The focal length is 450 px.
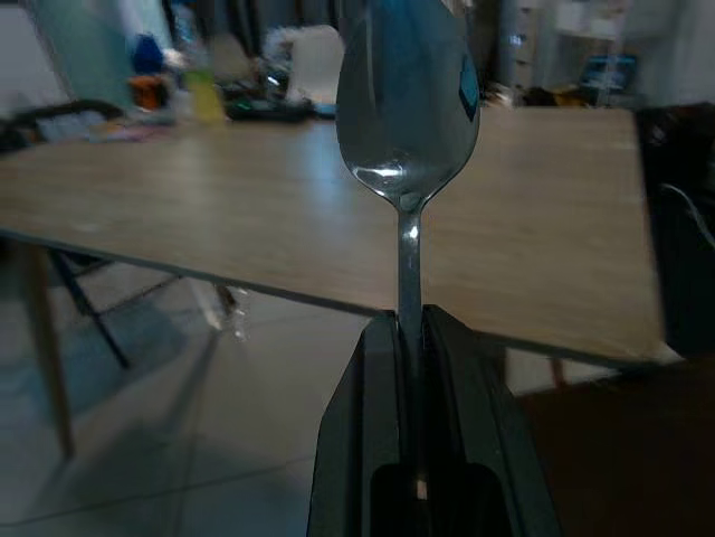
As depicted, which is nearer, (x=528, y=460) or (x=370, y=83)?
(x=528, y=460)

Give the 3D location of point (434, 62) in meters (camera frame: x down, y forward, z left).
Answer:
(-0.053, 0.120, -0.020)

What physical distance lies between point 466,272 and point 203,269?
8.65 inches

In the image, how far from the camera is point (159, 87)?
0.973m

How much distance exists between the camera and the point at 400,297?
0.106 meters

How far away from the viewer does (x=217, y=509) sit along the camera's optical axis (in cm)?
85.4

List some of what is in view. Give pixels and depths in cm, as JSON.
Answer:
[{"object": "metal spoon", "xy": [409, 106], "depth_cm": 12.2}]

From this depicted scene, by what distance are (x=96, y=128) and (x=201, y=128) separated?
0.249 metres

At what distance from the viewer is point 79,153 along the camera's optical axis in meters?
0.806

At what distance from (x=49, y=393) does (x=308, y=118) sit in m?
0.746

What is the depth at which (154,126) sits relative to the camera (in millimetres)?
893

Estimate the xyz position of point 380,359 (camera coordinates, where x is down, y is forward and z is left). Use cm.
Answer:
(1.8, 8.4, -0.4)

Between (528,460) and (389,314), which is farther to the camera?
(389,314)

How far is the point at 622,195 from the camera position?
42.4 cm

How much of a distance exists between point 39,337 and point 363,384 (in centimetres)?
97.9

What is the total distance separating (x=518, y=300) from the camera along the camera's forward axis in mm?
301

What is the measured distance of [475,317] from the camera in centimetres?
29.2

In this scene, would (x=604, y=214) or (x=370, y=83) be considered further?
(x=604, y=214)
